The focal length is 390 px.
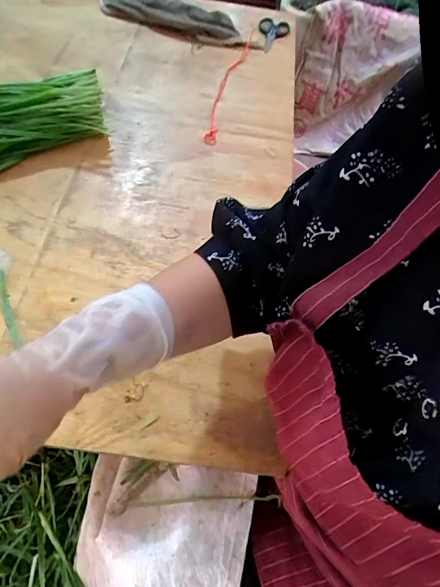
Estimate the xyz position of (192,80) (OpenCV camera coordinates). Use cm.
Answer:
(-5.1, -39.9, 73.2)

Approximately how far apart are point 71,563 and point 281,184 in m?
0.627

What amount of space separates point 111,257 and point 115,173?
154 millimetres

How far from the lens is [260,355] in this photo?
1.402ft

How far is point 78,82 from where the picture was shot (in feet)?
1.845

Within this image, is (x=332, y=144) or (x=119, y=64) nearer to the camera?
(x=119, y=64)

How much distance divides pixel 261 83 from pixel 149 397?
621 millimetres

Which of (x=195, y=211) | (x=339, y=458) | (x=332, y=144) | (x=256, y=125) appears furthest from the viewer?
(x=332, y=144)

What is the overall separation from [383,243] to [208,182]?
374 mm

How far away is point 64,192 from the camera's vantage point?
529 mm

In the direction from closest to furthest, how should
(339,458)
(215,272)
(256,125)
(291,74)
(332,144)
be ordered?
(339,458) → (215,272) → (256,125) → (291,74) → (332,144)

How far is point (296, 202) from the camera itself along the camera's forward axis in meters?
0.283

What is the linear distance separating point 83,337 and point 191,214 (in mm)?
339

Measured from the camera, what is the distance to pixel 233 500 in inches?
15.06

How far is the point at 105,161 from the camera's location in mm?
577

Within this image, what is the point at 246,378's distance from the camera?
0.422 m

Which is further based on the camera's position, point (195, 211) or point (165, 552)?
point (195, 211)

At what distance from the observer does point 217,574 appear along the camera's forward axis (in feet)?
1.171

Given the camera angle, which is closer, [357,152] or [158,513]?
[357,152]

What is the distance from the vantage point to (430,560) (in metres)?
0.210

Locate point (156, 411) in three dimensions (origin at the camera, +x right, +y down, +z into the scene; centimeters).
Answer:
(-6.4, 11.8, 39.2)

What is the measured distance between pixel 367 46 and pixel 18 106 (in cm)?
121.4

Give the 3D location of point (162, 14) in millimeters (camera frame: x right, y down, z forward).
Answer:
(-113, -551, 772)
